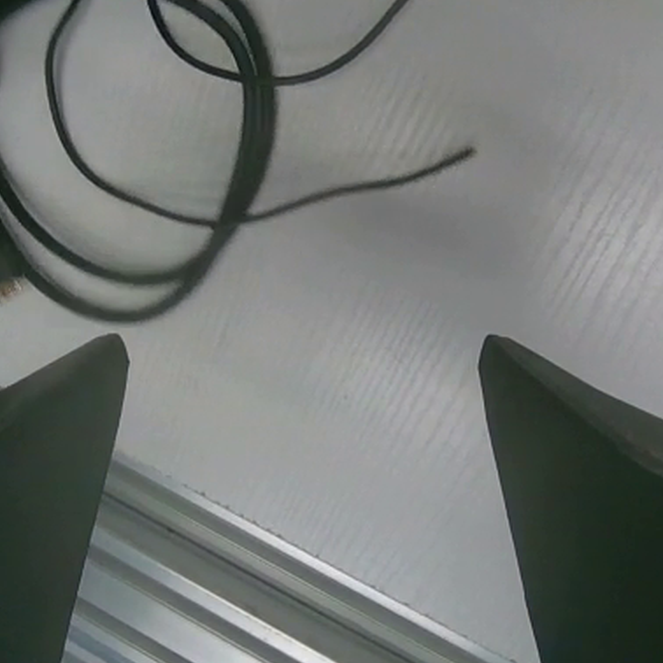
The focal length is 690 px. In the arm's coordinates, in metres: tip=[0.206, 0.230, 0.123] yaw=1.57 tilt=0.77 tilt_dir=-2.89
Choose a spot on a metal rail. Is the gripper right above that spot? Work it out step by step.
Metal rail: at (267, 553)
Where the gripper would land: (373, 286)
Gap right in the image ≈ -0.046 m
Gap up in the image ≈ -0.118 m
Image right, in the arm's axes = (cos(yaw), sin(yaw)) = (cos(1.57), sin(1.57)) = (0.001, 1.000)
Image up, in the arm's axes = (-sin(yaw), cos(yaw)) = (-1.000, 0.001)
Move = gap right · image right + gap up · image up = -0.046 · (0.001, 1.000) + (-0.118) · (-1.000, 0.001) = (0.118, -0.046) m
New position = tip + move = (0.206, 0.230) + (0.118, -0.046) = (0.324, 0.184) m
Distance to move = √(0.118² + (-0.046)²) = 0.127 m
Lined up (within 0.02 m)? 0.127 ≥ 0.02, so no
